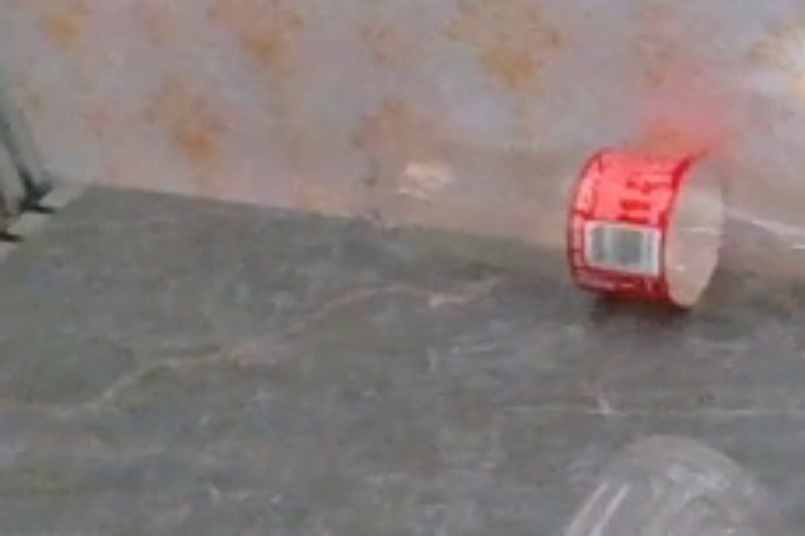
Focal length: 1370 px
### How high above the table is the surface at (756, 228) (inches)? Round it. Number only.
1

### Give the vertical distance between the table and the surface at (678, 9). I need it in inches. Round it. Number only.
4

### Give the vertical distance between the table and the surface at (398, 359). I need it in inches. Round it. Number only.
0

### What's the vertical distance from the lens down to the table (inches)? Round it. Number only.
14

